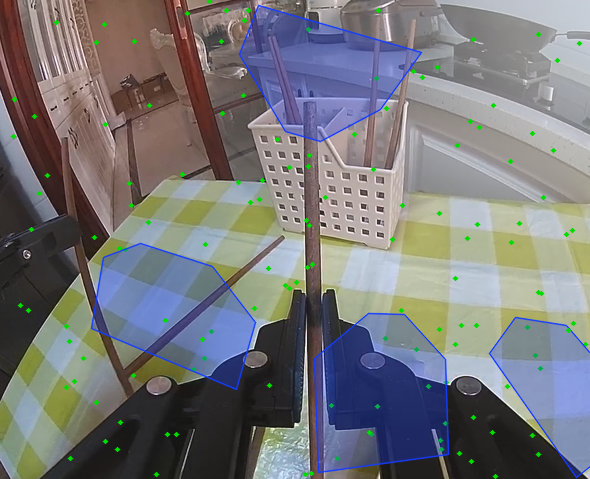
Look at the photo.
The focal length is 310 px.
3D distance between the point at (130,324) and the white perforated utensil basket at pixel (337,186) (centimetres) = 29
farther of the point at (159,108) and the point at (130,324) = point at (159,108)
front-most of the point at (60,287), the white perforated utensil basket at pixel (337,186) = white perforated utensil basket at pixel (337,186)
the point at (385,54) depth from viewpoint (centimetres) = 76
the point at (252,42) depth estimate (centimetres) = 123
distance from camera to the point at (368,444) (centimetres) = 19
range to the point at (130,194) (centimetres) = 216
